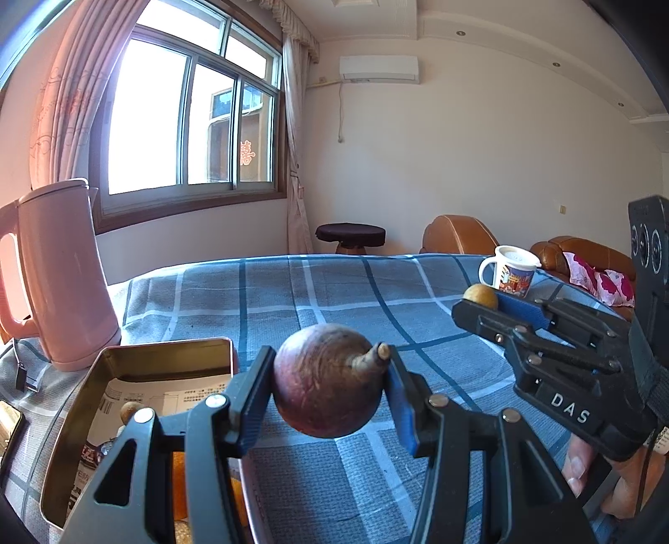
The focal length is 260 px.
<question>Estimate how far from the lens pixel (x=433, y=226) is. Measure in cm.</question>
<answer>171.7 centimetres.</answer>
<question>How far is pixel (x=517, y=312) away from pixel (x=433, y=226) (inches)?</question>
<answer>69.6 inches.</answer>
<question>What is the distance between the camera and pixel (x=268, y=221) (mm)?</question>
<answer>2109 millimetres.</answer>
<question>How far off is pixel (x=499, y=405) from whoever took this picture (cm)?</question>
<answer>19.2 centimetres.</answer>
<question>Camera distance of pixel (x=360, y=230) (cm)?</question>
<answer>213.5 centimetres.</answer>
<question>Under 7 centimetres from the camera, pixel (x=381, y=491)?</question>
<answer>No.</answer>
